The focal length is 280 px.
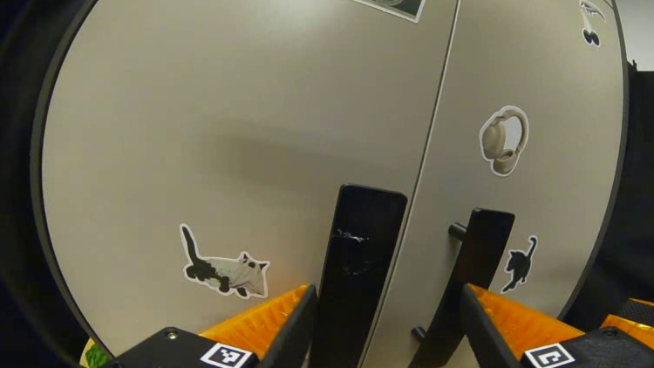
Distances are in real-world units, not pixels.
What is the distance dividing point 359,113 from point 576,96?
19.3cm

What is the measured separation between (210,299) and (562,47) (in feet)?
1.097

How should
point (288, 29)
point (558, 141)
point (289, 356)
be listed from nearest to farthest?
point (289, 356) → point (288, 29) → point (558, 141)

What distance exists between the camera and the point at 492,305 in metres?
0.104

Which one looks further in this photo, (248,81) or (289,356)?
(248,81)

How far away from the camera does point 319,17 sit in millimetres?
122

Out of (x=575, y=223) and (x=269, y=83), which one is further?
(x=575, y=223)

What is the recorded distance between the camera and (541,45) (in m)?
0.139

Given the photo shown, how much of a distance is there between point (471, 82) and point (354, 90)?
73 millimetres

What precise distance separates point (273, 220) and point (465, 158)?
0.116 meters

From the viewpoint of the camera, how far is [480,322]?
0.096m

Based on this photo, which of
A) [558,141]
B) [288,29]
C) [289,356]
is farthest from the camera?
[558,141]

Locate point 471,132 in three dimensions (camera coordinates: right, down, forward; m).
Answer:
(0.085, -0.034, 0.146)

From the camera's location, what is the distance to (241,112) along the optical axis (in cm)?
12.8

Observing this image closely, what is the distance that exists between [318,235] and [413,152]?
7.2 centimetres

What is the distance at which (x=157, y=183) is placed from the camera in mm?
129

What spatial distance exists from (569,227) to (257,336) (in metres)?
0.258

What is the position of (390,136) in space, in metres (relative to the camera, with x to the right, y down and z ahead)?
(0.033, -0.028, 0.140)

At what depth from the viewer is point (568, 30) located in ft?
0.453

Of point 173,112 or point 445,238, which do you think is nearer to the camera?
point 173,112

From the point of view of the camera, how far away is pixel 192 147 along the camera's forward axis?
128 millimetres

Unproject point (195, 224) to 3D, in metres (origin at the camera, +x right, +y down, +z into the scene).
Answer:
(-0.071, 0.025, 0.136)

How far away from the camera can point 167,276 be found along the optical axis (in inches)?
5.51
